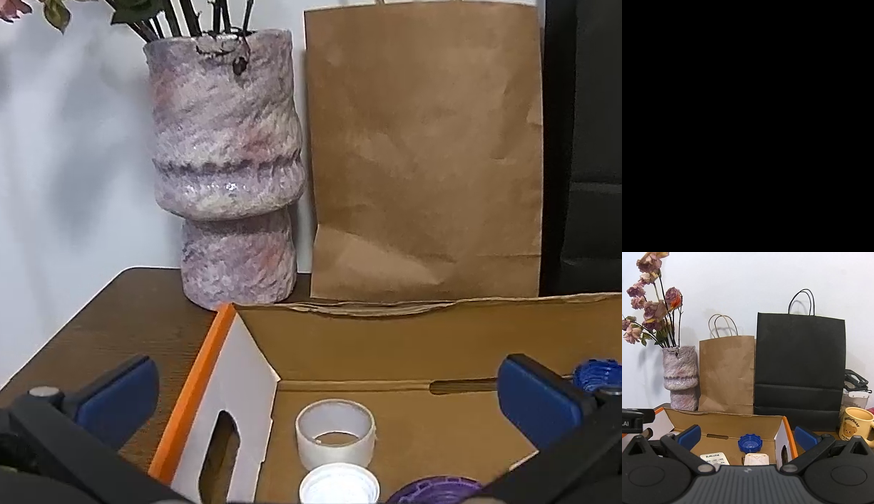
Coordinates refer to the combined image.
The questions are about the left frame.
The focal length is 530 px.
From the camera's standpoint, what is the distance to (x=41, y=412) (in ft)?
0.279

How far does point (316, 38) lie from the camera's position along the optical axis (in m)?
0.433

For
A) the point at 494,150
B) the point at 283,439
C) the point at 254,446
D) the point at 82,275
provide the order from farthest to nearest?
the point at 82,275 → the point at 494,150 → the point at 283,439 → the point at 254,446

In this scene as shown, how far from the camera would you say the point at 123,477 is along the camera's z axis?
0.226 feet

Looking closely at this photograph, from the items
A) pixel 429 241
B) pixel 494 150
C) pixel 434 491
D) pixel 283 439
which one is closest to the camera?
pixel 434 491

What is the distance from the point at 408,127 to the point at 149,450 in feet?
1.024

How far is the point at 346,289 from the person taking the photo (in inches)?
18.54

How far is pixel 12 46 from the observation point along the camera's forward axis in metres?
0.521

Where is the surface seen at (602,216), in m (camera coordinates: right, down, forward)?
(0.228, -0.026, 0.371)

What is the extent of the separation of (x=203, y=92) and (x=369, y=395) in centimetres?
24.6

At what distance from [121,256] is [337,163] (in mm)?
295

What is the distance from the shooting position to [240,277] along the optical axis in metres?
0.449

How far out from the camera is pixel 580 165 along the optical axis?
36.3 cm

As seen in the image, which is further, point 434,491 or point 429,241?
point 429,241

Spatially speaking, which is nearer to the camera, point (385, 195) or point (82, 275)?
point (385, 195)

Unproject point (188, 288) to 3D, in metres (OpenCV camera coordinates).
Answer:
(-0.112, 0.034, 0.479)

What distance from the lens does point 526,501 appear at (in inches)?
2.45

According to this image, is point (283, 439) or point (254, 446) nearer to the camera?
point (254, 446)

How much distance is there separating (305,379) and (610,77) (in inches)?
12.31

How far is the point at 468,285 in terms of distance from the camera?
17.22 inches

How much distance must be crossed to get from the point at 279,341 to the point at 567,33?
31.2 centimetres

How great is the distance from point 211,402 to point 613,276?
0.325 m

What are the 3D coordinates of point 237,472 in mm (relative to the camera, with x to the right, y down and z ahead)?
(-39, 114, 257)
